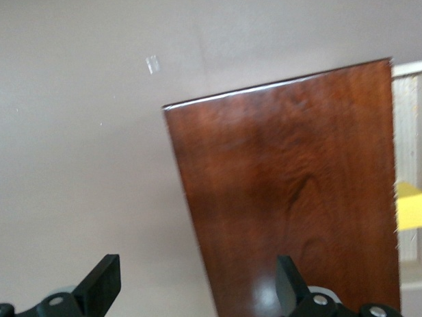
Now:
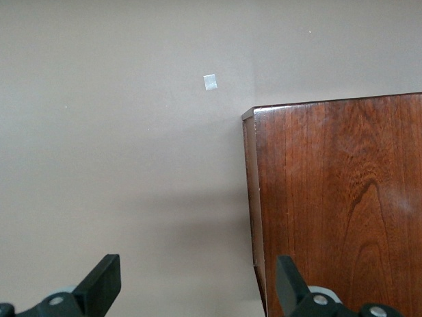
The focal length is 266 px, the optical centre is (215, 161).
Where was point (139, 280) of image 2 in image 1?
[123, 266]
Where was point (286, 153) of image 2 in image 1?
[206, 154]
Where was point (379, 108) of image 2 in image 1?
[310, 90]
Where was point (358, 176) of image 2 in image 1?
[292, 171]
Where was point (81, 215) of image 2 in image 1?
[57, 212]
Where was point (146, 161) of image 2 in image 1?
[106, 156]
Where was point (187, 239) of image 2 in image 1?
[159, 227]
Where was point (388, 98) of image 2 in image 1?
[321, 77]
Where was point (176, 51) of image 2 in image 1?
[111, 34]
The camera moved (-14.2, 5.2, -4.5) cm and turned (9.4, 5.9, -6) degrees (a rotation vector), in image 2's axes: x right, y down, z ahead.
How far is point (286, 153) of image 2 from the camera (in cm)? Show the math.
Same point in image 1: (206, 154)
Lens distortion: small
Without the rotation = (206, 154) rotated by (-9.4, -5.9, 6) degrees = (177, 196)
Parallax in x = 177 − 286 = -109 px
Pixels from centre = 177 − 215 = -38 px
Depth = (focal length × move right − pixels from centre × move ahead) / parallax = (266 × (-14.2) − (-38) × (-4.5)) / (-109) = (-3777.2 − 171) / (-109) = -3948.2 / (-109) = 36.2 cm
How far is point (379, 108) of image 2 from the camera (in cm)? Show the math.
Same point in image 1: (310, 90)
Lens distortion: small
Without the rotation = (310, 90) rotated by (-9.4, -5.9, 6) degrees = (282, 145)
Parallax in x = 282 − 379 = -97 px
Pixels from centre = 282 − 215 = 67 px
Depth = (focal length × move right − pixels from centre × move ahead) / parallax = (266 × (-14.2) − 67 × (-4.5)) / (-97) = (-3777.2 − (-301.5)) / (-97) = -3475.7 / (-97) = 35.8 cm
